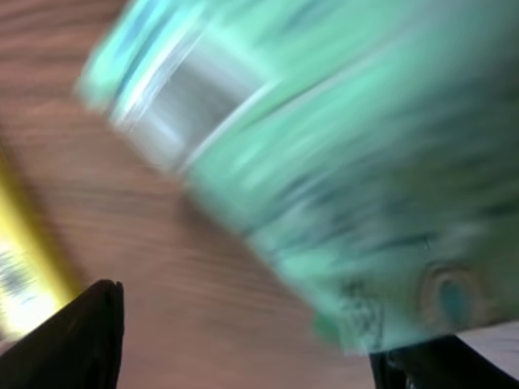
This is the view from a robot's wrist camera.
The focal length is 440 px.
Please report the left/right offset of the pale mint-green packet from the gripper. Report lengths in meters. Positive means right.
+0.024
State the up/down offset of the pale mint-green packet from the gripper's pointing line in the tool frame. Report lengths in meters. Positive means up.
+0.052
